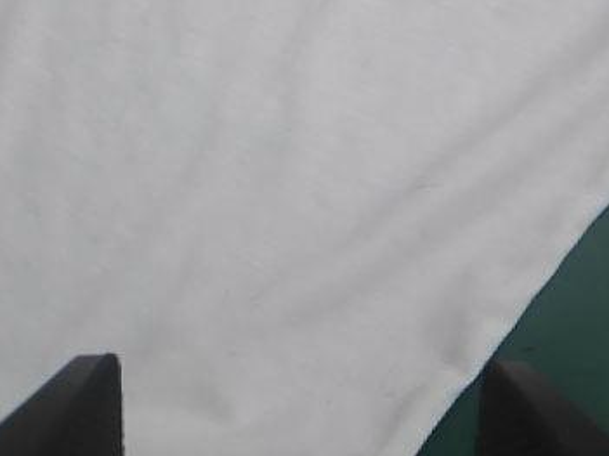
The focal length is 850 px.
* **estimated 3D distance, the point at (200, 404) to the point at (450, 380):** 8.5 cm
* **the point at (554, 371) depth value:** 27.7 cm
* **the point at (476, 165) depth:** 28.6 cm
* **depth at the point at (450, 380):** 28.2 cm
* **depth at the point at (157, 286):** 30.6 cm
